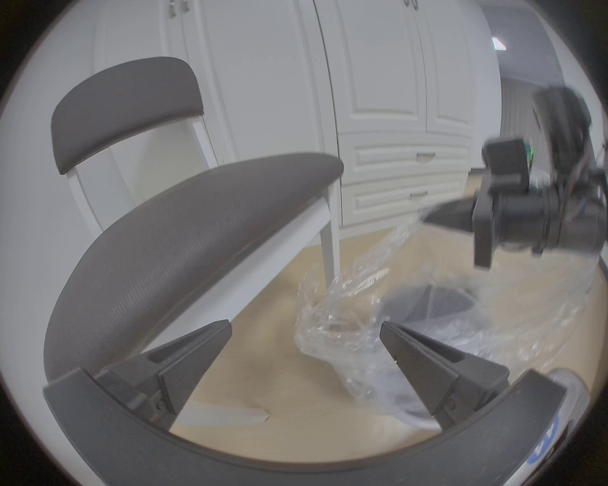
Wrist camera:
[INFO] the point at column 348, row 204 vs the point at column 228, row 231 nearer: The point at column 228, row 231
[INFO] the point at column 391, row 199 vs the point at column 282, row 311 nearer: The point at column 282, row 311
[INFO] the point at column 359, row 225 vs the point at column 268, row 272 nearer: The point at column 268, row 272
[INFO] depth of the point at column 364, row 238: 739 mm
[INFO] est. distance the point at column 364, row 238 to the point at column 348, row 204: 195 mm
